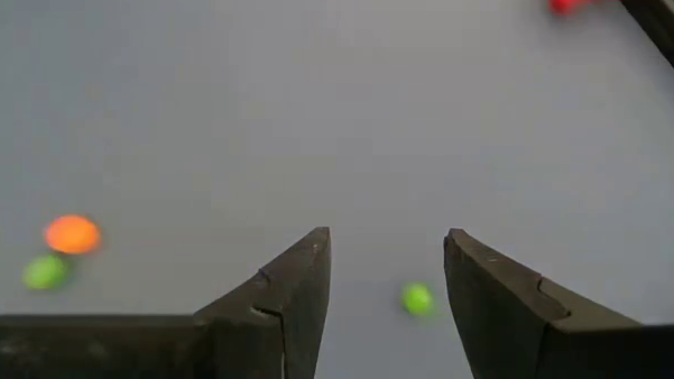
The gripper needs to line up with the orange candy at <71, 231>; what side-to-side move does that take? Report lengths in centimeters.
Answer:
left: 13.3 centimeters
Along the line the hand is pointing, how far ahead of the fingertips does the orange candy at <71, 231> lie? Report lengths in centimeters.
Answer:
approx. 4.0 centimeters
